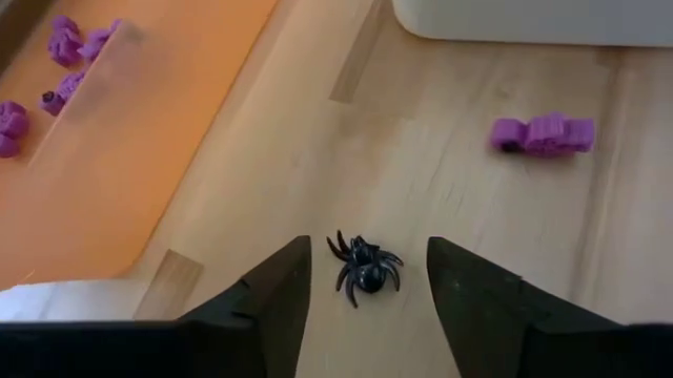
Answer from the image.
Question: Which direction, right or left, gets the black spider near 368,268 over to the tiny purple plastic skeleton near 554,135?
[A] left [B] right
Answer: [B]

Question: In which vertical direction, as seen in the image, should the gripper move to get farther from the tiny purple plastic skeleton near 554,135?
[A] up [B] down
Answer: [B]

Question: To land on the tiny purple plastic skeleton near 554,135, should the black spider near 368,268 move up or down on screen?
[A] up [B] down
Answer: [A]

